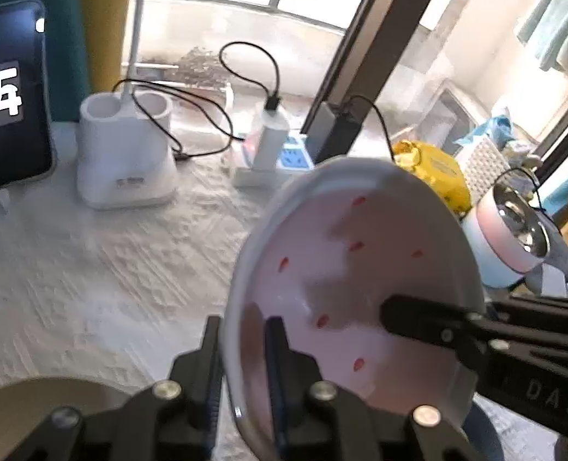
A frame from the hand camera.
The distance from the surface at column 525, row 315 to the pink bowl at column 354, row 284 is 9.0 cm.
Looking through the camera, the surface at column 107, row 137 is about 26.6 cm away.
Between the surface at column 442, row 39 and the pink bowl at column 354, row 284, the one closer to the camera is the pink bowl at column 354, row 284.
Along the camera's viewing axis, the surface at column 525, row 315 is 12.7 cm out.
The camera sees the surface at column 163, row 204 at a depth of 30.8 cm.
